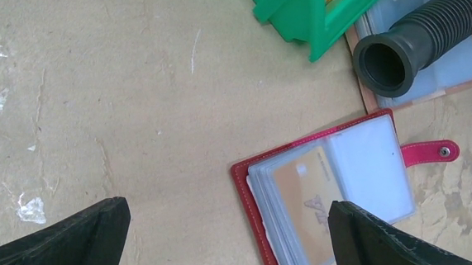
sideways offset the card holder near (439,150) vs gripper
[A] 18 centimetres to the left
[B] 18 centimetres to the right
B
How far must the fingertips go to be at the tan-orange credit card near (306,179)?
[A] 8 centimetres
[B] 15 centimetres
B
Determine if the end effector, advanced 6.1 centimetres along its pointing direction, would still be short of the card holder near (439,150).
[A] Yes
[B] No
A
